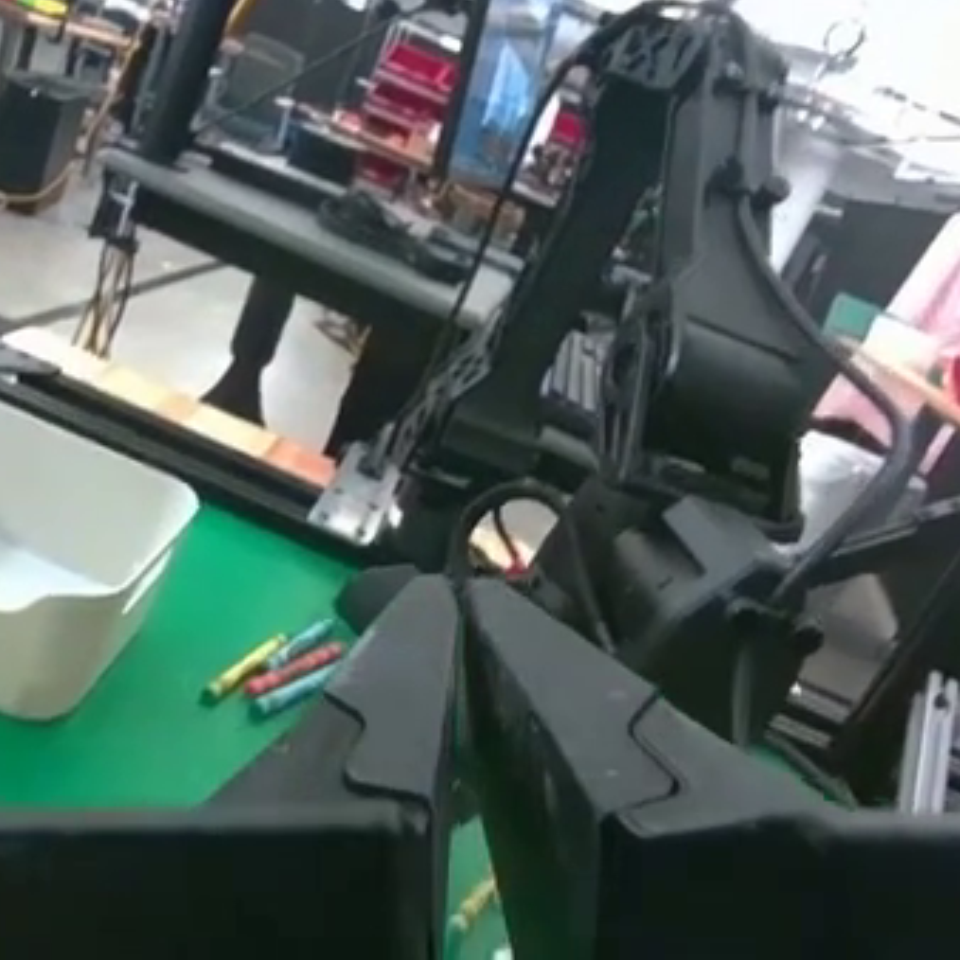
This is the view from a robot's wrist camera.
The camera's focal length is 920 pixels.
If I flick the red-orange crayon at 296,671 sideways toward whichever left-or-right border of the image is closest, does it go left or right? Answer: Left
When listing objects in order starting from the image's left edge, does the red-orange crayon at 296,671 come before or after the gripper? Answer: Before
